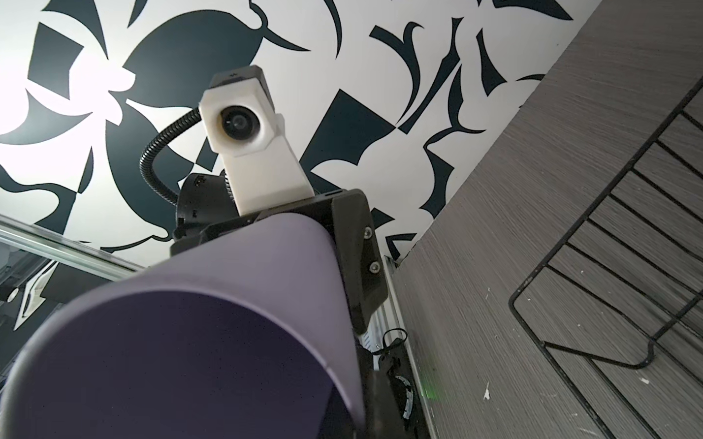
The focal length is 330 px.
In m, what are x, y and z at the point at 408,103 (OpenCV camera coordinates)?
(0.111, -0.214, 0.632)

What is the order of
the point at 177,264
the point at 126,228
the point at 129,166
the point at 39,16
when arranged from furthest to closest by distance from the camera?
the point at 126,228, the point at 129,166, the point at 39,16, the point at 177,264

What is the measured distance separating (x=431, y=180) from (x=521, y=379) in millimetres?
411

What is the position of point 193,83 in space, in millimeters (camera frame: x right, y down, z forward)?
(-278, -225, 576)

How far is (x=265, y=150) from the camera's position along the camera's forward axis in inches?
7.54

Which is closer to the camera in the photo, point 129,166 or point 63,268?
point 129,166

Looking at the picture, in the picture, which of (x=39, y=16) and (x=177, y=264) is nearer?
(x=177, y=264)

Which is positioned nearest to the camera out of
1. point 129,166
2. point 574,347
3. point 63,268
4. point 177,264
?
point 177,264

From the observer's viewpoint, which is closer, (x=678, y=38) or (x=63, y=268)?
(x=678, y=38)

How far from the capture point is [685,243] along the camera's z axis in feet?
1.023

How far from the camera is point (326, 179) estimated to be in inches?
27.47

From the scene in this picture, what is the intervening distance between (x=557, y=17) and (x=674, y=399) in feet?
1.906

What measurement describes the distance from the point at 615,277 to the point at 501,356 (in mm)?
165

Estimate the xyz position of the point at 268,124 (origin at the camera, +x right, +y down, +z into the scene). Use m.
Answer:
(-0.044, -0.047, 0.174)

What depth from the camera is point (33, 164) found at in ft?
2.035

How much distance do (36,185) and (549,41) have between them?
1009 millimetres

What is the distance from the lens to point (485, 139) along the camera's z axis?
2.248ft

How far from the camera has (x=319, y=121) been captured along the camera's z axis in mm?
633

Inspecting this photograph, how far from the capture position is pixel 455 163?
2.325 feet

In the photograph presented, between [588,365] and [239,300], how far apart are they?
16.14 inches

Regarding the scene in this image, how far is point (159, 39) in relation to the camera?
53.7 centimetres

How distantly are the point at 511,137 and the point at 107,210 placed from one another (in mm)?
795

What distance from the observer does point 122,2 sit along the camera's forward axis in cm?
50.7
